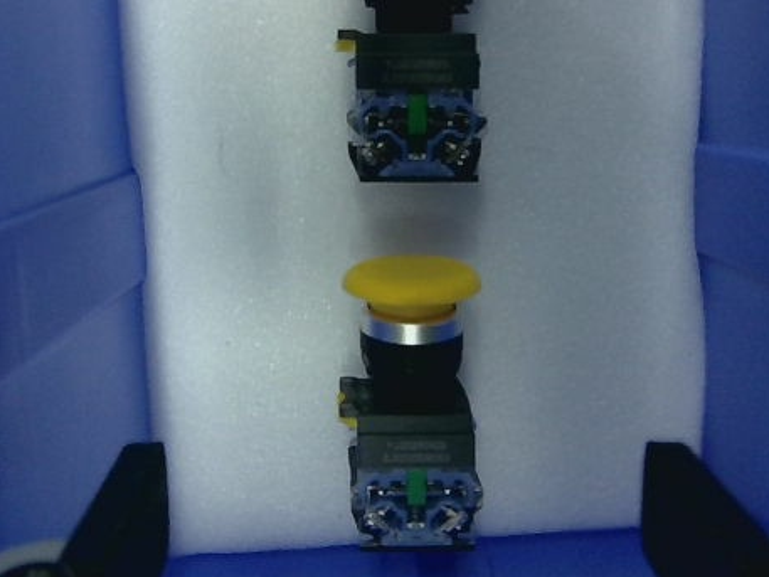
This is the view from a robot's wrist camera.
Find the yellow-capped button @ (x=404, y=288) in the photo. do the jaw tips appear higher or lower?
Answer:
The jaw tips are lower in the photo.
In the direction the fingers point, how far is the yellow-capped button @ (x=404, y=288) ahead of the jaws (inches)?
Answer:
2.0 in along the approach axis.
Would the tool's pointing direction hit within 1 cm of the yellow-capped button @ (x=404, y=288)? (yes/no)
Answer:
No.
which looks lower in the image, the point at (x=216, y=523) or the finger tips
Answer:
In the image, the point at (x=216, y=523) appears lower than the finger tips.
